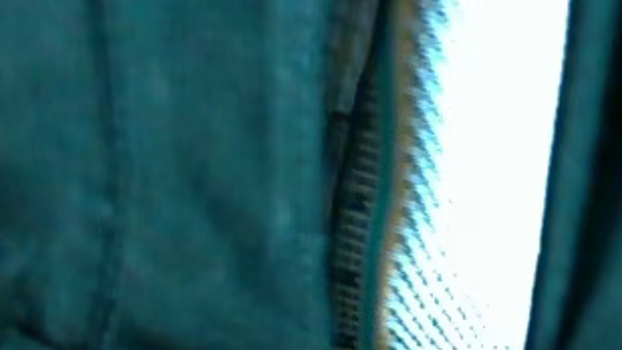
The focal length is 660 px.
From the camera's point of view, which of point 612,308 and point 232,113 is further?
point 232,113

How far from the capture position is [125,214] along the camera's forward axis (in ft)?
0.430

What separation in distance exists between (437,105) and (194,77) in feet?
0.147

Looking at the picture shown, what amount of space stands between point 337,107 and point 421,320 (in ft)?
0.106

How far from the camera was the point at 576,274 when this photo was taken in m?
0.075

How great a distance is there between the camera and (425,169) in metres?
0.086

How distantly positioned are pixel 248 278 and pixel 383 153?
0.036 m

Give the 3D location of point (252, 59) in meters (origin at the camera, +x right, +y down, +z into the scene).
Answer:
(-0.008, -0.017, 0.101)

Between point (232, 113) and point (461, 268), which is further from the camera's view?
point (232, 113)

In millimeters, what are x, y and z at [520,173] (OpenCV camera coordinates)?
(26, 0, 77)

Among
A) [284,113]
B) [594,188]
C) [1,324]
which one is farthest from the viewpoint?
[1,324]

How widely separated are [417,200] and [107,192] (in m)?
0.070

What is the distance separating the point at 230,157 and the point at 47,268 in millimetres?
71

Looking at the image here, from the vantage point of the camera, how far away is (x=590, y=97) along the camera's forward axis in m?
0.070

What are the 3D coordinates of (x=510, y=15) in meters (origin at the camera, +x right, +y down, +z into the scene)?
(0.023, -0.019, 0.074)

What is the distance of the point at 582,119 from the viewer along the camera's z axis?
0.071m

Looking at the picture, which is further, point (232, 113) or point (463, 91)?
point (232, 113)

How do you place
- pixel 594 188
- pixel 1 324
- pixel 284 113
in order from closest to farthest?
1. pixel 594 188
2. pixel 284 113
3. pixel 1 324

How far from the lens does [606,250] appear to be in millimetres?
72

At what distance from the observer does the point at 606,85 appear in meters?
0.068

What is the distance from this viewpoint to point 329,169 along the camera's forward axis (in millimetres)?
96

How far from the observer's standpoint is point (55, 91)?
0.137m
